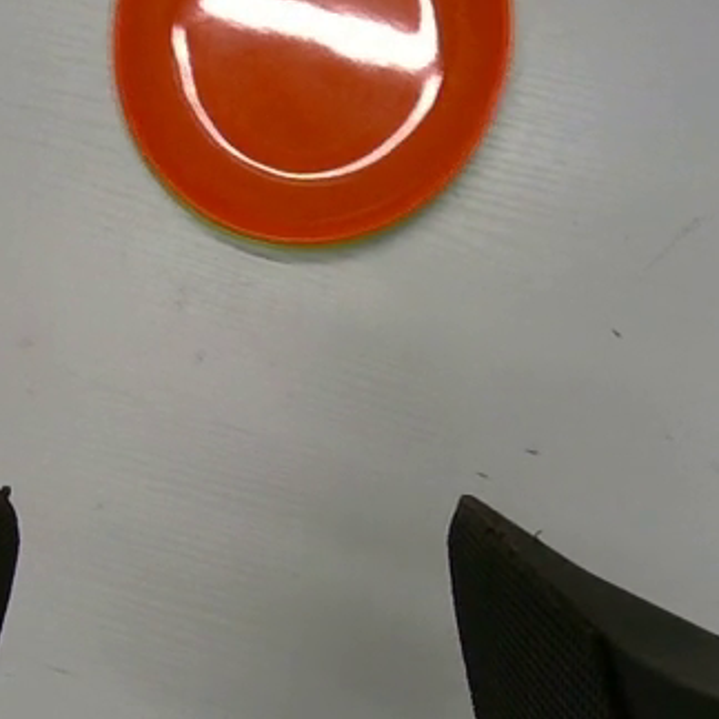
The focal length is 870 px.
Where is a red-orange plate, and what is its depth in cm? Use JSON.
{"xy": [314, 21], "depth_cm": 33.9}
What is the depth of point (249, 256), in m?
0.36
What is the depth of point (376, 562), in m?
0.37
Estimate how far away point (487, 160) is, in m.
0.34
